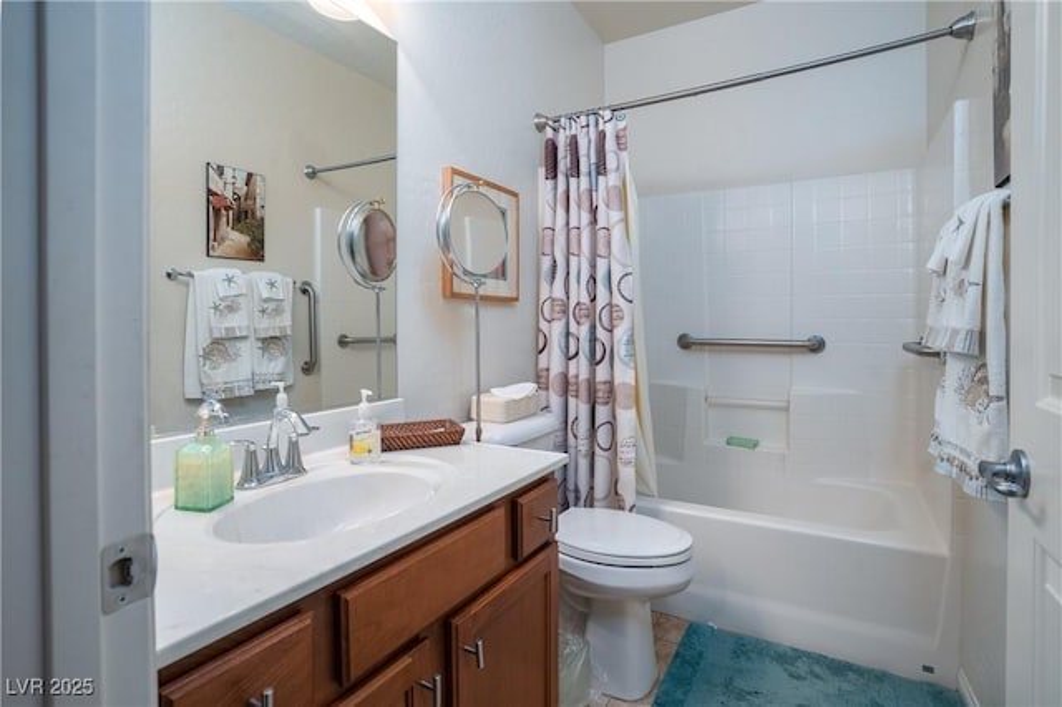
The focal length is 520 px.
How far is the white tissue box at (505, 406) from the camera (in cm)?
162.6
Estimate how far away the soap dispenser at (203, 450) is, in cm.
83.8
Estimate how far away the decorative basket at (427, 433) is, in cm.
129.2
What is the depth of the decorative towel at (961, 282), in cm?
119.5
